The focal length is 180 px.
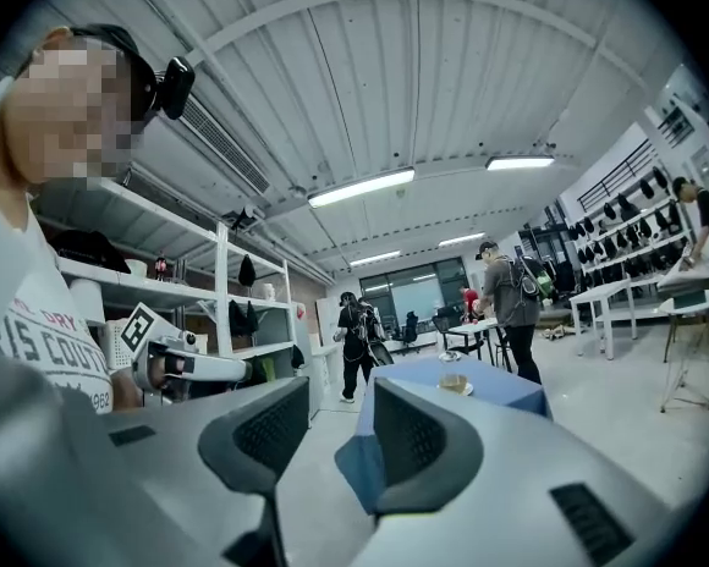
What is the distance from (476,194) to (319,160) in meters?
2.926

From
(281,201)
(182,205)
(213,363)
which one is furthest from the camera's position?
(281,201)

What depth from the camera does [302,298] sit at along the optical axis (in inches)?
155.19

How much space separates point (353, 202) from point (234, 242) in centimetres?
183.6

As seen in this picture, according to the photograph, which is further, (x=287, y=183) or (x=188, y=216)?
(x=287, y=183)

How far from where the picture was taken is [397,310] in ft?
16.637

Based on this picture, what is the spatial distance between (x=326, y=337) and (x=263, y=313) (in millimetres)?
2565

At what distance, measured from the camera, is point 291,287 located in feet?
11.547

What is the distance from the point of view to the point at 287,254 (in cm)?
306.0

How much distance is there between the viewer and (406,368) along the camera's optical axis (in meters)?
1.044

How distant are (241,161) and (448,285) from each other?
207.03 inches

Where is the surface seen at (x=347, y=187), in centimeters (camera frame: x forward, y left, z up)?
(182.2, 6.1, 101.7)

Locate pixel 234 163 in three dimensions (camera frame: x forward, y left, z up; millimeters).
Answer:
(1245, 1030, 1059)

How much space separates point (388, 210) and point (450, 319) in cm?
214.9

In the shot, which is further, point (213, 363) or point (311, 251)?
point (311, 251)

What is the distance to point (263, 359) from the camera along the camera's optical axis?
1672 millimetres

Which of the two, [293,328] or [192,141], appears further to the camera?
[293,328]

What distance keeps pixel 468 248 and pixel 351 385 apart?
4.801 meters

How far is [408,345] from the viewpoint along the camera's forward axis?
5009mm

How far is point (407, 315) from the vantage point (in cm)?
499.9

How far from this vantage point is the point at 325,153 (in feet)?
5.700

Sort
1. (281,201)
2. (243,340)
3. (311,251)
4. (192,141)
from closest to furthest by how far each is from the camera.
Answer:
(192,141) → (243,340) → (281,201) → (311,251)

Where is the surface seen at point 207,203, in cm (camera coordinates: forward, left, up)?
(150.7, 153.2, 85.3)
